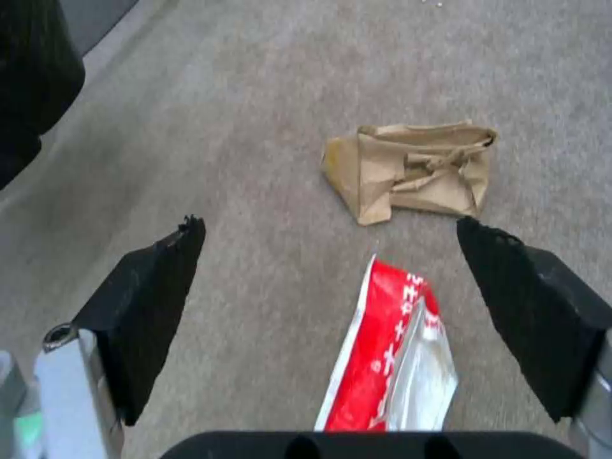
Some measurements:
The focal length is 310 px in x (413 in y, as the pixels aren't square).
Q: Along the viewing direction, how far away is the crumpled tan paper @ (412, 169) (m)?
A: Close to 0.334 meters.
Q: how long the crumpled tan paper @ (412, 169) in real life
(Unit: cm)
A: close to 16.8 centimeters
